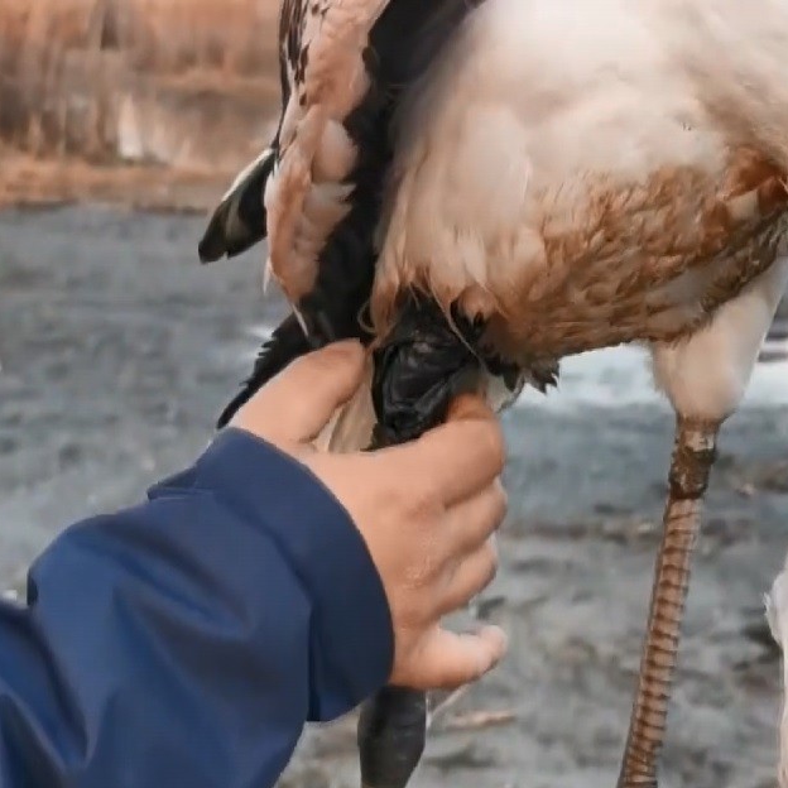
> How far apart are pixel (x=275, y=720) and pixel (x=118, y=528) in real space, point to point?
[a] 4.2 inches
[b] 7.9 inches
a
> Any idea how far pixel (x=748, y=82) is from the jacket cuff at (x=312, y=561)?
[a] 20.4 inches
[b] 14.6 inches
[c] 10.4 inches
a
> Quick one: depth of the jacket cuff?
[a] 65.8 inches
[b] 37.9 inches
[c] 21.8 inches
b
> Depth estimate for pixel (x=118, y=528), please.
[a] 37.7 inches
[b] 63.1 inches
a
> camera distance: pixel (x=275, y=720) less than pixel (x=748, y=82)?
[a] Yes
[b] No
a
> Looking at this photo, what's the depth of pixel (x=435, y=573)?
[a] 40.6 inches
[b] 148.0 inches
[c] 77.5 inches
a
